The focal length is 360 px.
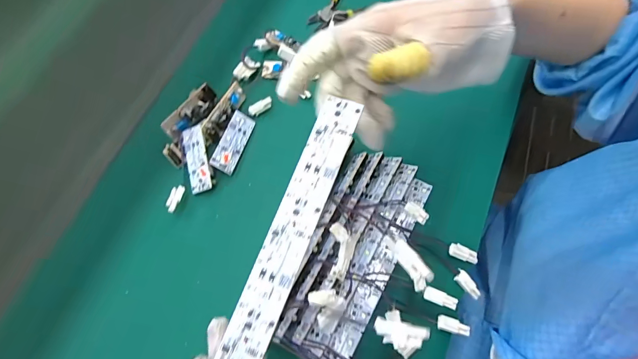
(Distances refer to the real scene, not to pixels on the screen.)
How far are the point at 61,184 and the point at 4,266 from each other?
11.7cm

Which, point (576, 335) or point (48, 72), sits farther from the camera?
point (48, 72)

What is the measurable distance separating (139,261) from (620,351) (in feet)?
1.60

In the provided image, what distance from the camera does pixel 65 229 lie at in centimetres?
47.5

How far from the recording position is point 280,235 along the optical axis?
0.20 meters

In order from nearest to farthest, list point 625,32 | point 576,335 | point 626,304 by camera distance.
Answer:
point 626,304, point 576,335, point 625,32

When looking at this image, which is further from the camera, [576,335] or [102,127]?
[102,127]

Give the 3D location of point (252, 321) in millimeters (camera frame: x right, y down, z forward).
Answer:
(-35, 75, 191)

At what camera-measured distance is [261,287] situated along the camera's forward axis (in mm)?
195

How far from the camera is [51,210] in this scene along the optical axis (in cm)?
47.6

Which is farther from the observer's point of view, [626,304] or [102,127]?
[102,127]

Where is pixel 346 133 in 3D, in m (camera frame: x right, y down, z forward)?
(0.016, -0.027, 0.214)

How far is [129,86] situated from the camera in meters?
0.51

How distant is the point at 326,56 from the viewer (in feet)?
0.79

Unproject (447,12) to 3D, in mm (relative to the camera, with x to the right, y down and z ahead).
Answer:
(80, -104, 227)

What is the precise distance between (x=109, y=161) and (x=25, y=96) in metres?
0.13

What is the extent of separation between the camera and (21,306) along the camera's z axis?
16.09 inches

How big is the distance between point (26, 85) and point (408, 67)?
1.716 ft

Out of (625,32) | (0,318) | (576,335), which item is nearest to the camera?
(576,335)

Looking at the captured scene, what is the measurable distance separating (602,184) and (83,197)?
1.902ft

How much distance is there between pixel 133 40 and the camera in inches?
19.47

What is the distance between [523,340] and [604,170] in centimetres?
15.0

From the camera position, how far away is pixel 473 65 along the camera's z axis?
255mm
